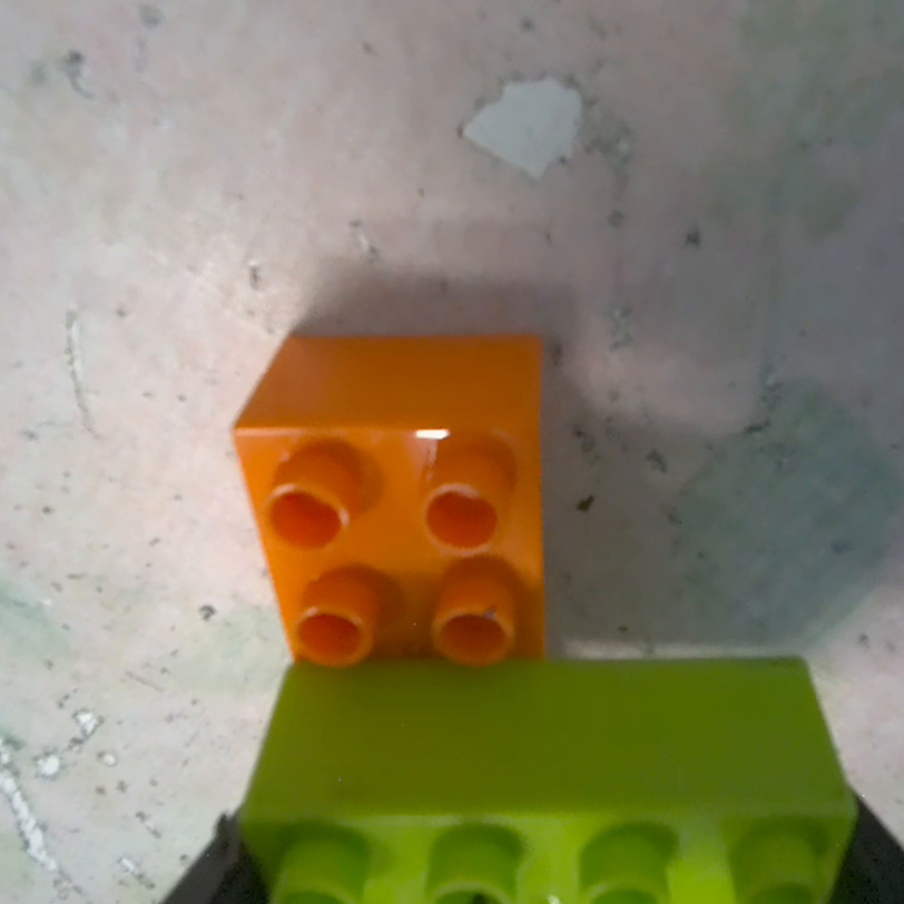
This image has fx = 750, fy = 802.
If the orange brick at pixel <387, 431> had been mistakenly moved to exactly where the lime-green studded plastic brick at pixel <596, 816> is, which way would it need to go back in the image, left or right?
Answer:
Left.
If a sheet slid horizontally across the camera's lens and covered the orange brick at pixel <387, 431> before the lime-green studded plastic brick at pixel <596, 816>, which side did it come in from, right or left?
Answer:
Left.
